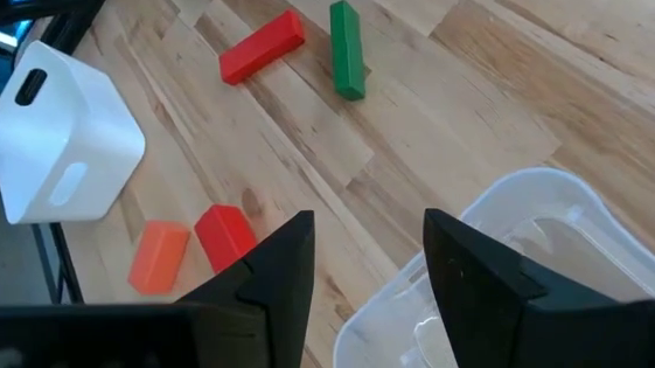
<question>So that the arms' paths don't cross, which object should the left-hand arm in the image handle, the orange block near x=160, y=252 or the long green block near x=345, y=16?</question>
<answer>The orange block</answer>
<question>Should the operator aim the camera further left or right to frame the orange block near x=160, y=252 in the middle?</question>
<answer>Left</answer>
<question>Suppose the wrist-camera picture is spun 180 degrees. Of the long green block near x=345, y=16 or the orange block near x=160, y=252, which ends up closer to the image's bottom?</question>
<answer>The long green block</answer>
